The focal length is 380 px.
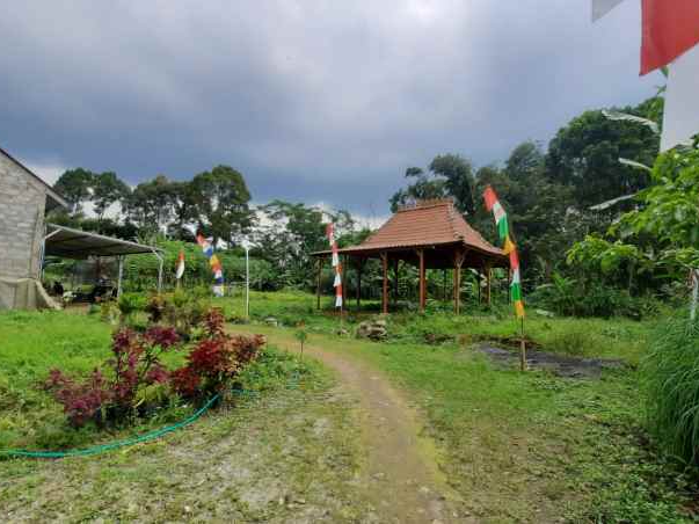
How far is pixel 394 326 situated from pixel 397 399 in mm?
5263

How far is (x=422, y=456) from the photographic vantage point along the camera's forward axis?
2.87m

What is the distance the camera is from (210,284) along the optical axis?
23.1 m

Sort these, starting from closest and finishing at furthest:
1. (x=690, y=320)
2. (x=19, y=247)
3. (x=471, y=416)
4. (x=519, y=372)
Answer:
(x=690, y=320) < (x=471, y=416) < (x=519, y=372) < (x=19, y=247)

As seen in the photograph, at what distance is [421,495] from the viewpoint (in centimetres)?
234

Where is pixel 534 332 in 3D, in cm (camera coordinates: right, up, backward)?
(429, -162, -863)

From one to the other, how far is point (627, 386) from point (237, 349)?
15.4 ft

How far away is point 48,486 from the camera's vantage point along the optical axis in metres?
2.48

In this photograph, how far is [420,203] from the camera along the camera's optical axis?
1400cm

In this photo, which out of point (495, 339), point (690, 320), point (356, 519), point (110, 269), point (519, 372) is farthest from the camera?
point (110, 269)

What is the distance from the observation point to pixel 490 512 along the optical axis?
7.00 feet

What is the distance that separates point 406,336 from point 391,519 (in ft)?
22.3

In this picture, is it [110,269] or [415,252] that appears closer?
[415,252]

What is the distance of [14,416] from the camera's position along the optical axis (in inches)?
145

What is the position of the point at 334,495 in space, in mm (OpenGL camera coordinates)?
(-87, -1429, -2337)

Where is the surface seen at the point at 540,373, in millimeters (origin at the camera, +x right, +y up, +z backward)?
(2706, -1577, -5274)

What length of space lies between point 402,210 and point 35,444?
12643 mm

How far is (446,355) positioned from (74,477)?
5.52 metres

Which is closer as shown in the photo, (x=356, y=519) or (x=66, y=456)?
(x=356, y=519)

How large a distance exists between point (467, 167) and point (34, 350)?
2167cm

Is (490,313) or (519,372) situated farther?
(490,313)

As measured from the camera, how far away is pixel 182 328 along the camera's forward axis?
7917 mm

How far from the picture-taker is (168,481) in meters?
2.49
